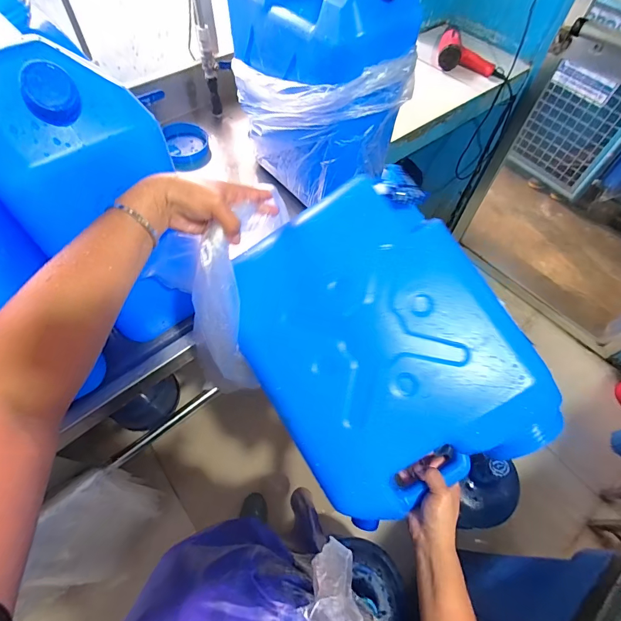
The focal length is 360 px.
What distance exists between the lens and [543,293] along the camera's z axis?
1830 mm

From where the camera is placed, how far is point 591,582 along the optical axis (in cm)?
55.8

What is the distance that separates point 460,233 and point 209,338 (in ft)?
5.490

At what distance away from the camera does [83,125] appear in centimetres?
32.1

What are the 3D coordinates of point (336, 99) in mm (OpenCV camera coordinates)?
(38, -311, 523)

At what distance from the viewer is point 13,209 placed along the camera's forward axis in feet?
1.106

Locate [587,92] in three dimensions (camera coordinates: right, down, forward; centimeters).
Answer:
(143.9, -113.4, 184.6)

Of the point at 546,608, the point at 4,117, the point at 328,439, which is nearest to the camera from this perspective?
the point at 4,117

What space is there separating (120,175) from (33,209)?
8.6 cm

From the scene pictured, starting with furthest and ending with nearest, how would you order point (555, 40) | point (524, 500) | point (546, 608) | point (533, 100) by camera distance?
point (524, 500)
point (533, 100)
point (555, 40)
point (546, 608)

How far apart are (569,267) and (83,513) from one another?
232.5 cm

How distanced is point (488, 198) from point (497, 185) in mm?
151

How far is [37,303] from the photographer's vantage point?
0.265 m

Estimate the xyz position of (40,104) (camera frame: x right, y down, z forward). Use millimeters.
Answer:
(-217, -166, 286)

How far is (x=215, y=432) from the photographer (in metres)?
1.383

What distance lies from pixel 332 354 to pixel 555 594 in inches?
23.10

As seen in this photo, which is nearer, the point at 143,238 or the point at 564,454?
the point at 143,238

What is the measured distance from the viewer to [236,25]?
620 millimetres

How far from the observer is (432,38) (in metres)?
1.335

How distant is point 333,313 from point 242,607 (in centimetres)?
29.8

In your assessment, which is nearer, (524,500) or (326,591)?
(326,591)

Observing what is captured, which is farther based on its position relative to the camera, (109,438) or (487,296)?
(109,438)

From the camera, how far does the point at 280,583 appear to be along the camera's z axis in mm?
348
